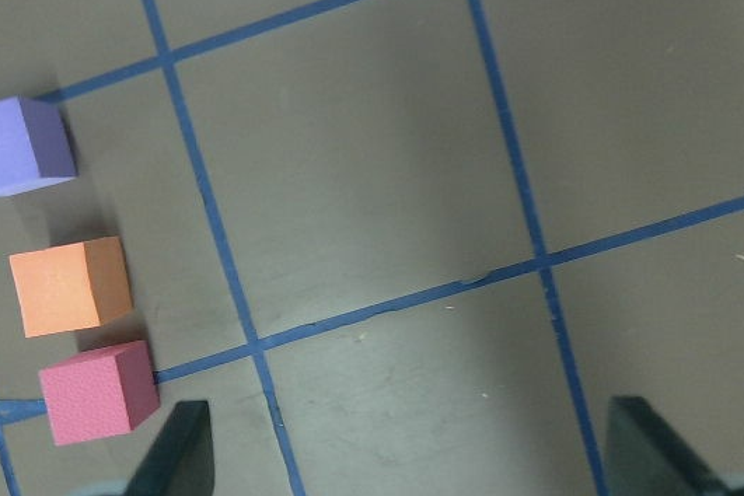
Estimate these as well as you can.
Prompt: Fingertips to the purple block: how far in inches?
Response: 16.7 inches.

